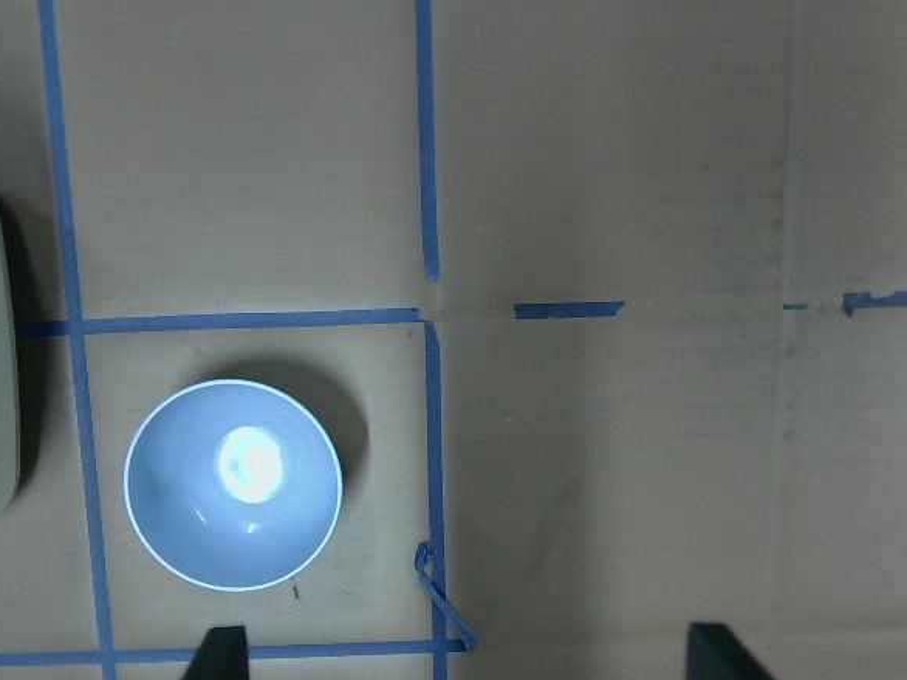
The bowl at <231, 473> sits 19 inches from the camera.
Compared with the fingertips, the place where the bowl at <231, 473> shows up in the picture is higher.
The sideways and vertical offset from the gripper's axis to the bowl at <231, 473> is 5 inches left and 2 inches down.
